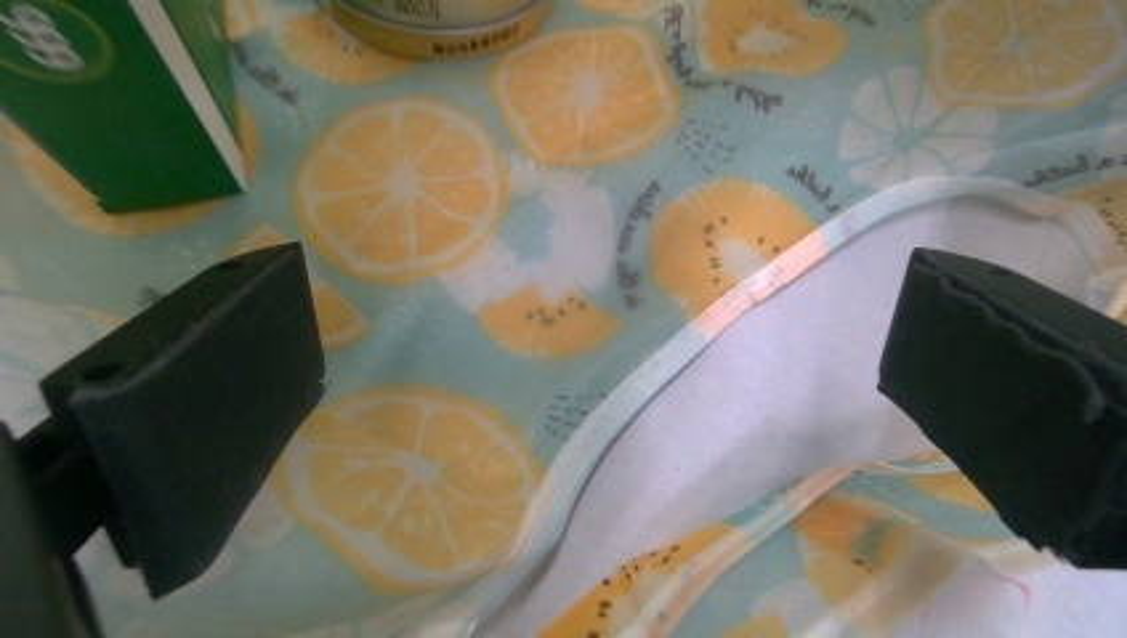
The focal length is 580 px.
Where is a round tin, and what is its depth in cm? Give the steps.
Position in the image: (458, 35)
Endpoints: (344, 29), (535, 29)
Apparent size = 535 − 344 = 191 px
Physical size ≈ 5.0 cm
Depth = focal length × physical size / apparent size = 580 × 5.0 / 191 = 15.2 cm
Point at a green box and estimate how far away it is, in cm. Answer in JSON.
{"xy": [115, 65], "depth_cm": 9.5}
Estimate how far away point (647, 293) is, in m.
0.137
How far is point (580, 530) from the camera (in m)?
0.116
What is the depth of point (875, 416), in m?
0.136
